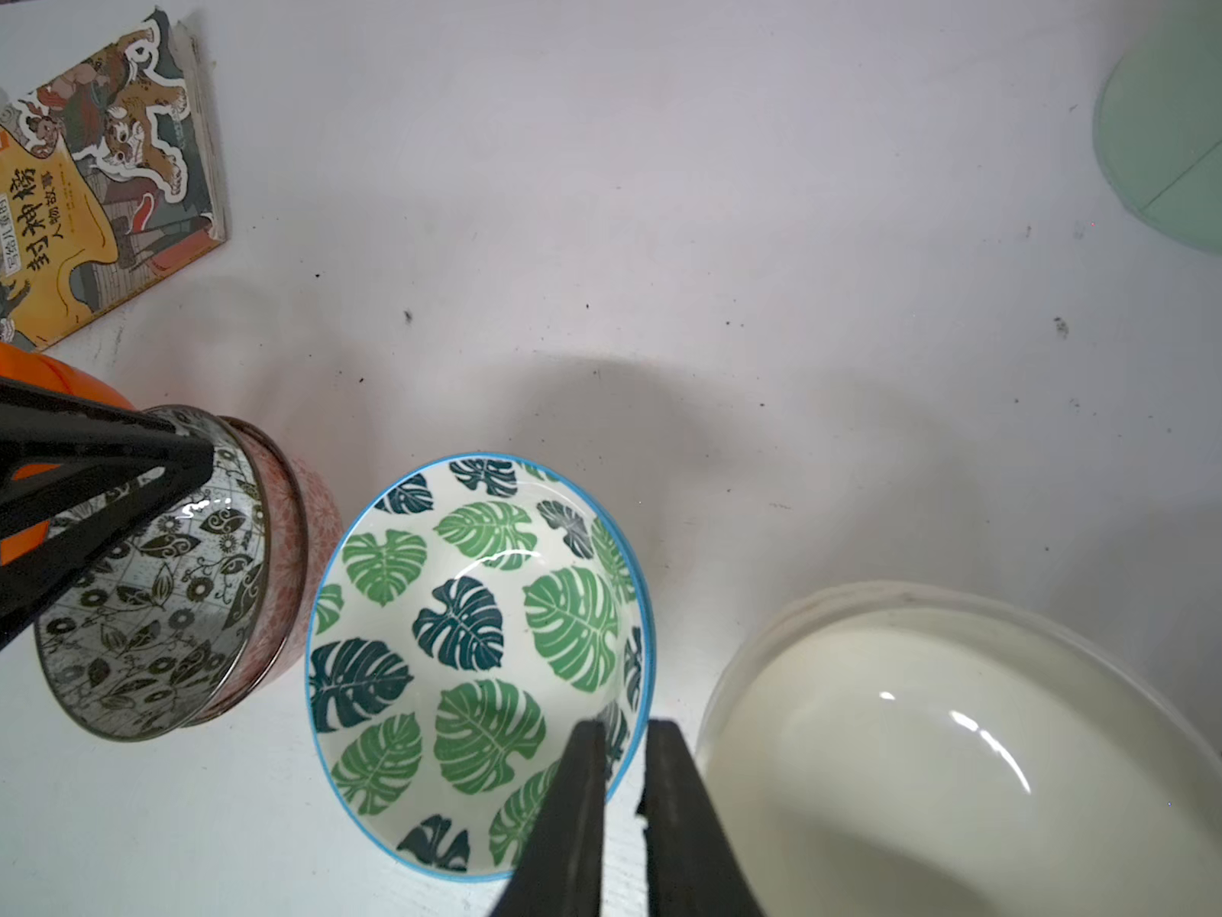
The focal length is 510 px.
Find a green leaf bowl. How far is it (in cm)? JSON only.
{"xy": [480, 628], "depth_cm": 21.3}
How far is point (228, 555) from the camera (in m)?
0.245
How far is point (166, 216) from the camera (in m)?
0.324
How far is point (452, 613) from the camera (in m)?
0.215
